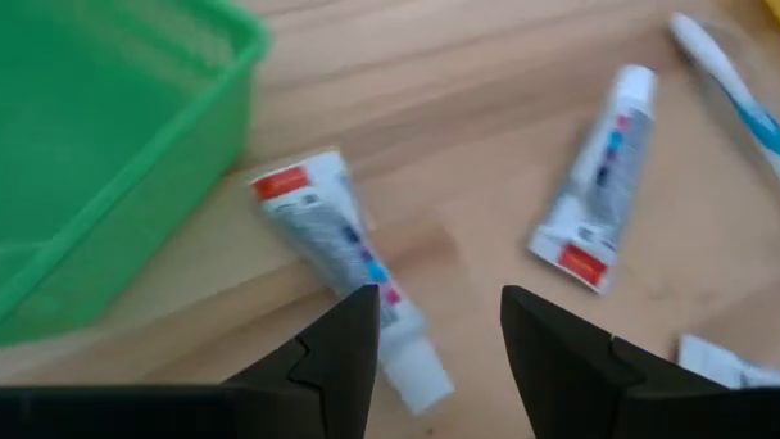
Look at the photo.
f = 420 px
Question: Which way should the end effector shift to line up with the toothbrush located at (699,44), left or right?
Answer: right

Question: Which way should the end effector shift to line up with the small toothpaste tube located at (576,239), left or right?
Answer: right

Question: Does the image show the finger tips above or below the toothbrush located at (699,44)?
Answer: below

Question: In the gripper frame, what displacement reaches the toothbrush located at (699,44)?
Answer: right 5.6 inches / up 3.0 inches / forward 5.4 inches

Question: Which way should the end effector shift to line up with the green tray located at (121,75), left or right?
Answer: left

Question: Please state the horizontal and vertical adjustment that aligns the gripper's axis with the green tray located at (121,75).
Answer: left 4.8 inches / up 2.3 inches

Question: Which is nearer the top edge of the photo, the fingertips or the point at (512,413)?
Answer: the fingertips

